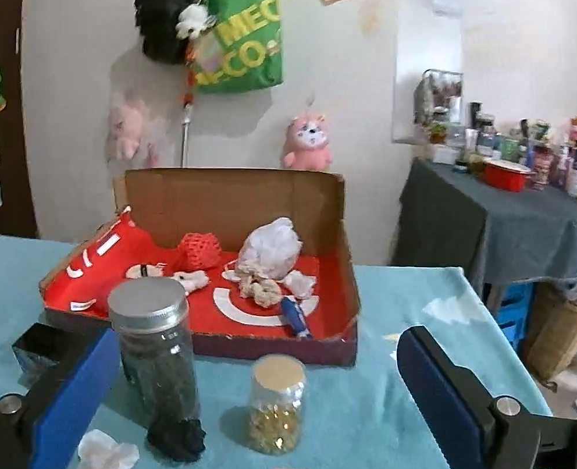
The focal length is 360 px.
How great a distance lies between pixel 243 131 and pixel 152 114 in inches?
15.78

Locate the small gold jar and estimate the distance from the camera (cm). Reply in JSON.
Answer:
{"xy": [277, 405], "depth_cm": 22.8}

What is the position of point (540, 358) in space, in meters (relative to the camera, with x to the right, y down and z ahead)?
(1.018, 0.492, 1.111)

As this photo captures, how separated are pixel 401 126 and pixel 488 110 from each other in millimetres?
408

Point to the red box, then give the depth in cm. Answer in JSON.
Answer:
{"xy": [202, 306], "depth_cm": 43.6}

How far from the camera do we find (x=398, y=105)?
130.9 centimetres

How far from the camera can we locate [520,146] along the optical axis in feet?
3.88

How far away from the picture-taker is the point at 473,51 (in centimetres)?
119.4

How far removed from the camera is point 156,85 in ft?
4.35

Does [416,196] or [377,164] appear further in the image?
[377,164]

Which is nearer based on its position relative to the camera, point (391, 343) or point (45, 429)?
point (45, 429)

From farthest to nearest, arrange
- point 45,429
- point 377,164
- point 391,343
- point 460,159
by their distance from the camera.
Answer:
point 377,164, point 460,159, point 391,343, point 45,429

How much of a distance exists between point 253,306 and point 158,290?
0.21 m

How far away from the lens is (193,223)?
1.884 ft

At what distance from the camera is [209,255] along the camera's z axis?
506 millimetres

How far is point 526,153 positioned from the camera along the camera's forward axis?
1.16 meters

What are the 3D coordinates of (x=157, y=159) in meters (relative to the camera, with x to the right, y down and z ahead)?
(-0.558, -0.324, 1.441)

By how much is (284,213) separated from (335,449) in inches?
14.67

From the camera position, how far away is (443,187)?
1.03 metres
